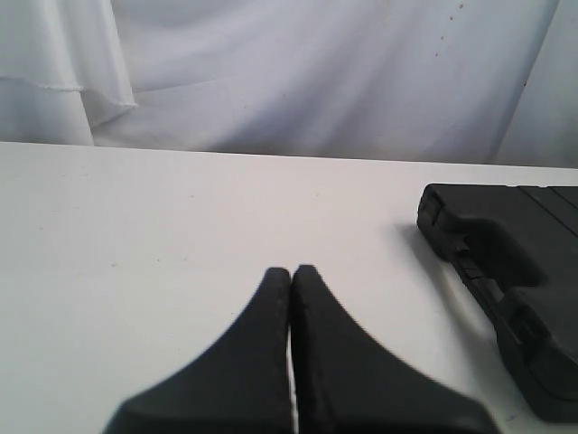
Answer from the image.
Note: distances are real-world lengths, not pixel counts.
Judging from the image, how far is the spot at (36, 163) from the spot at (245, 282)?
40.8 cm

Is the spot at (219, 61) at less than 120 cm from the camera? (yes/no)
yes

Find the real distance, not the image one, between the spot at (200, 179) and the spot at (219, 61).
30.3 cm

